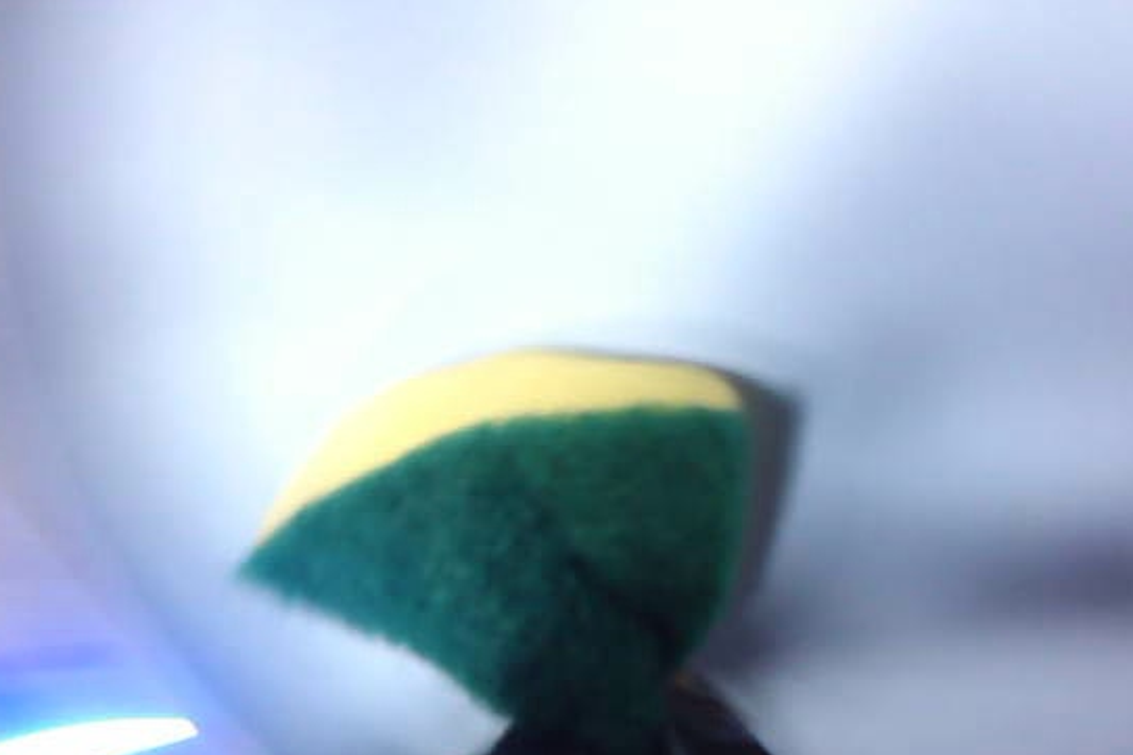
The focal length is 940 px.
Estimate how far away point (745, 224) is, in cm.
13.1
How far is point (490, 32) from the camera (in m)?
0.13
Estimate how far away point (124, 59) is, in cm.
13.6
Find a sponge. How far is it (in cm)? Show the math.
Location: (521, 515)
Opposite edges: (439, 666), (602, 357)
Apparent span = sqrt((602 - 439)**2 + (666 - 357)**2) = 349 px
Real span ~ 4.8 cm
Depth = focal length * real span / apparent span = 940 * 4.8 / 349 = 12.9 cm
